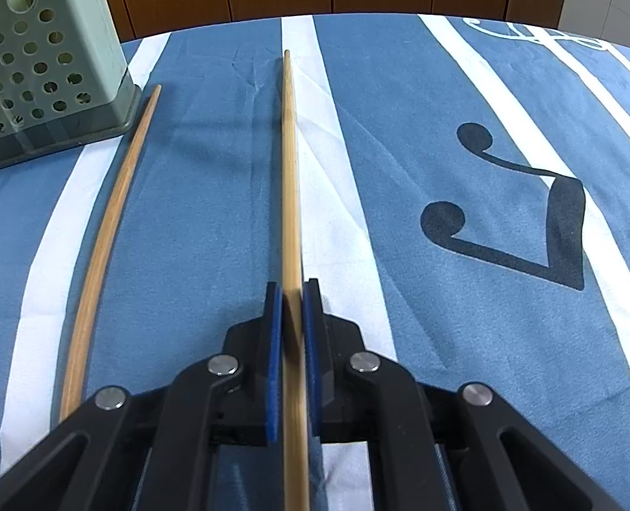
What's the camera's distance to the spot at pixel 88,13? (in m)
About 0.133 m from the camera.
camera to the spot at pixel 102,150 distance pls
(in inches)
Its depth is about 7.3 in.
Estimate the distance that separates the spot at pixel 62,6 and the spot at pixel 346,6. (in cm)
Straight line: 131.0 cm.
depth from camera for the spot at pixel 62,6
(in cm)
11.5 cm, roughly.
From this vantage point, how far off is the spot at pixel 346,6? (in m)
It's about 1.124 m away.
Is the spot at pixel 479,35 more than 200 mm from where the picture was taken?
Yep.
